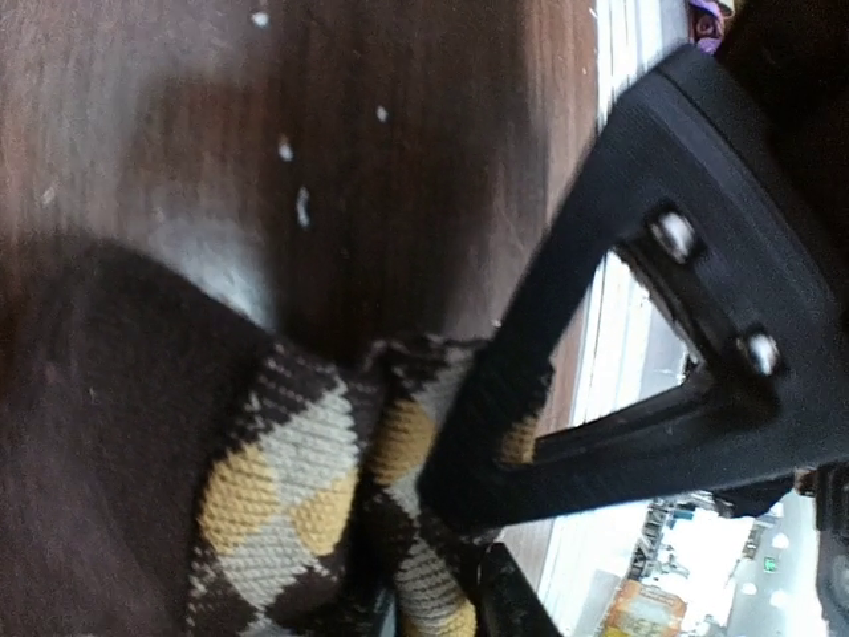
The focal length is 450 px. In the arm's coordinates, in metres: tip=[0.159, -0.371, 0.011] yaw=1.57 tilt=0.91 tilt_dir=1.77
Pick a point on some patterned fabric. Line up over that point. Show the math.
Patterned fabric: pixel (289, 498)
Spot straight below the gripper: (404, 543)
Offset right in the picture ≈ -0.035 m
Offset up in the picture ≈ 0.039 m
Picture right, in the arm's axes = (cos(yaw), sin(yaw)) = (cos(1.57), sin(1.57)) = (0.001, 1.000)
Picture up, in the arm's axes = (-sin(yaw), cos(yaw)) = (-1.000, 0.001)
Move = offset right × picture right + offset up × picture up = -0.035 × (0.001, 1.000) + 0.039 × (-1.000, 0.001) = (-0.039, -0.035) m
New position = tip + move = (0.159, -0.371) + (-0.039, -0.035) = (0.120, -0.406) m
Distance to move = √((-0.039)² + (-0.035)²) = 0.052 m
Lined up to begin with (within 0.02 m)? 0.052 ≥ 0.02, so no
